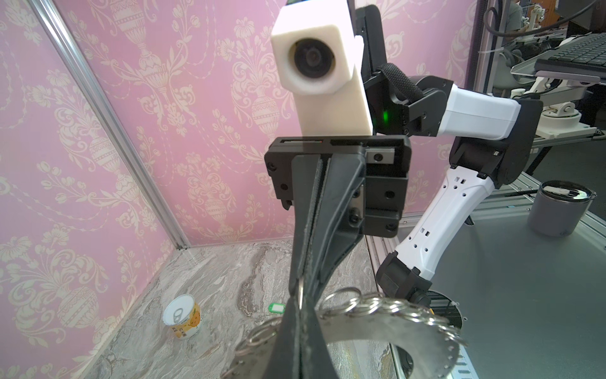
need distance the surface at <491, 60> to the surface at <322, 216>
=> I'd say 60.9 centimetres.
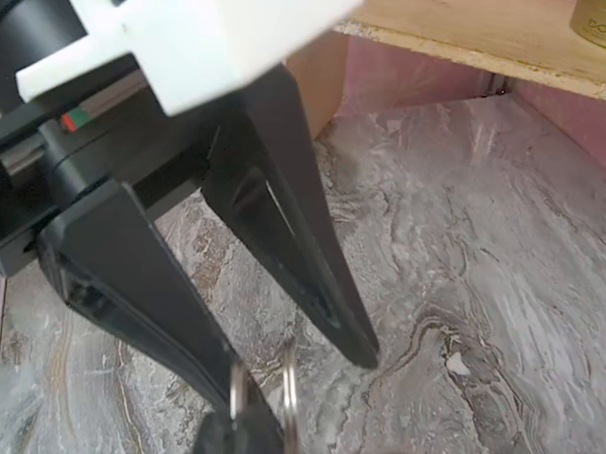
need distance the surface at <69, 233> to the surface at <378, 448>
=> I'd say 41.7 centimetres.
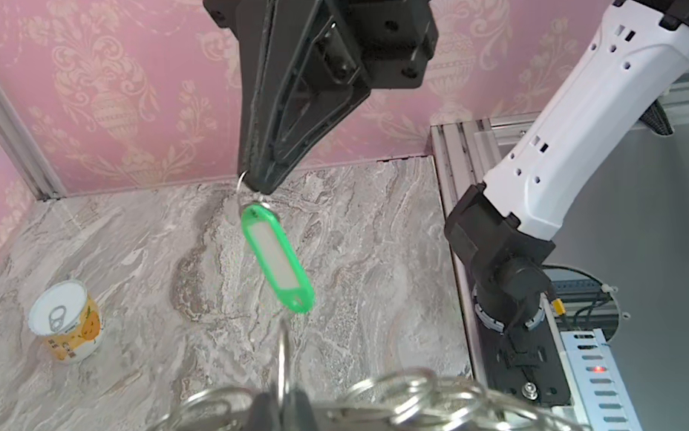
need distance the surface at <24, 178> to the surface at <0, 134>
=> I'd say 9.6 centimetres.
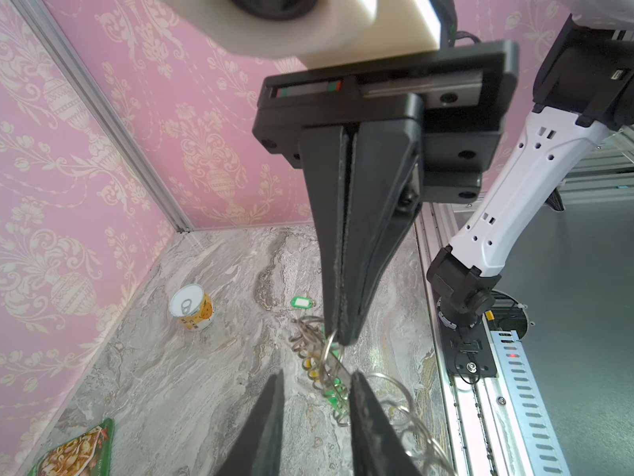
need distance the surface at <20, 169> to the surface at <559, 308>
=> I'd say 100.4 centimetres.
